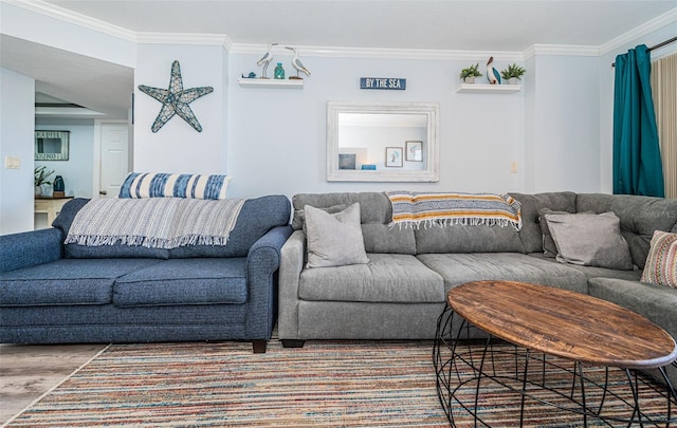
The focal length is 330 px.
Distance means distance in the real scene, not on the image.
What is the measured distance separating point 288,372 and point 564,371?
1458mm

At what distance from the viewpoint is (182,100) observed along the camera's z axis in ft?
10.1

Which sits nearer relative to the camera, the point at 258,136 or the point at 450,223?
the point at 450,223

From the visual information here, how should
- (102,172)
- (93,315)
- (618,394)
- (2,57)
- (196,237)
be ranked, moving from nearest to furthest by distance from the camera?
(618,394), (93,315), (196,237), (2,57), (102,172)

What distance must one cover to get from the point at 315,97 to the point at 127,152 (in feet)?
12.5

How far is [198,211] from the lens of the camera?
2543mm

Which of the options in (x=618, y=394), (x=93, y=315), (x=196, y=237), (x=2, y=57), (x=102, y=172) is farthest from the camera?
(x=102, y=172)

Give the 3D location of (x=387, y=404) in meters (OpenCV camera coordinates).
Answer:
(0.22, 0.85, 1.49)

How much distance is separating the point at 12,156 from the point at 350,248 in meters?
3.52

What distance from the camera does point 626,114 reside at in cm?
282

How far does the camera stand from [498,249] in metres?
2.59

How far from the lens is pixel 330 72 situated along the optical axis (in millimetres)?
3285

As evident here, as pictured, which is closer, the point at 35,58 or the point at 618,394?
the point at 618,394

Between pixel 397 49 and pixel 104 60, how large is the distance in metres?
2.67

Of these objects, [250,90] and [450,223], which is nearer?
[450,223]

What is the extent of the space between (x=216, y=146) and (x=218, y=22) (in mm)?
1038

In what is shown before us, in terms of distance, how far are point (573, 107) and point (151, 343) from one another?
4.11 m

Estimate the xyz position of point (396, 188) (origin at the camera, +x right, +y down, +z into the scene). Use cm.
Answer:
(59, -26, 339)

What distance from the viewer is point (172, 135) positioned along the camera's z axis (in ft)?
10.2

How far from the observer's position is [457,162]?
11.1 ft

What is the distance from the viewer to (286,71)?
3275 millimetres

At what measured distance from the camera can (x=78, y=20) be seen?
2.78m

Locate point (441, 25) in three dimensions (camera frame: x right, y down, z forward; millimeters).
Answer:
(873, -1593, 2824)
